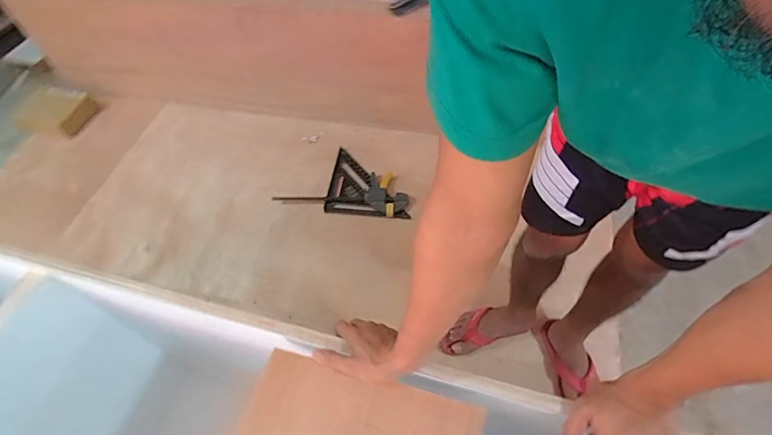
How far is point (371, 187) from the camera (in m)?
1.554
